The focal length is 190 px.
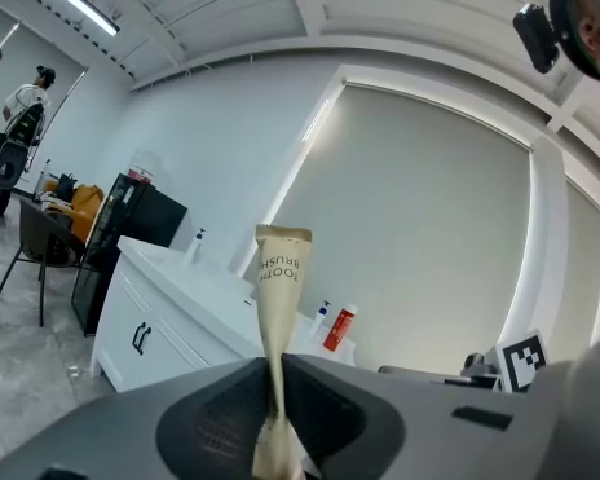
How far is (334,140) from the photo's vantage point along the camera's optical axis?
52.71 inches

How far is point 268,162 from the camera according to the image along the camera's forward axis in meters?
1.19

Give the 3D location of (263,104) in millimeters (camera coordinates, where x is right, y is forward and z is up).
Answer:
(-262, 1377, 1083)

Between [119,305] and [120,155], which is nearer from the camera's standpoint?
[119,305]

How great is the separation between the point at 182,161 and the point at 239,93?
79.6cm

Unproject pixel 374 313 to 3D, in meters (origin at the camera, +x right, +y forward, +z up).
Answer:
(0.404, 0.980, -0.385)

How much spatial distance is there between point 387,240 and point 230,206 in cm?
94.5

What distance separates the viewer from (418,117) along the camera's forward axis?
1273 mm

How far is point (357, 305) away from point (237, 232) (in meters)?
0.79

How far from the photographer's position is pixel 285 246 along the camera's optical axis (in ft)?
0.39

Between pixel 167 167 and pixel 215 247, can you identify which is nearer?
pixel 215 247

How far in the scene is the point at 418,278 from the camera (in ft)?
3.24

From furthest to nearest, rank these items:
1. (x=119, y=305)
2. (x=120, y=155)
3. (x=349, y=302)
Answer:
(x=120, y=155), (x=349, y=302), (x=119, y=305)

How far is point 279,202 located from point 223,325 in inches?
37.55

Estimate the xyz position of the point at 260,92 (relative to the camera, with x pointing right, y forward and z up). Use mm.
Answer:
(-295, 1434, 1255)

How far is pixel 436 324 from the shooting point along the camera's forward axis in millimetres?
898

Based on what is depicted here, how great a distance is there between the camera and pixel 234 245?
1072 millimetres

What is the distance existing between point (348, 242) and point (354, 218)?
15.5 cm

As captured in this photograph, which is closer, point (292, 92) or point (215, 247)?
point (215, 247)

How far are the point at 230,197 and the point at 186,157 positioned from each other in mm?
687

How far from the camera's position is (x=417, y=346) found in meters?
0.89

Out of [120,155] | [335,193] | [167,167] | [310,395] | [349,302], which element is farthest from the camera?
[120,155]

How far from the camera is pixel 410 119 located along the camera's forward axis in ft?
4.19
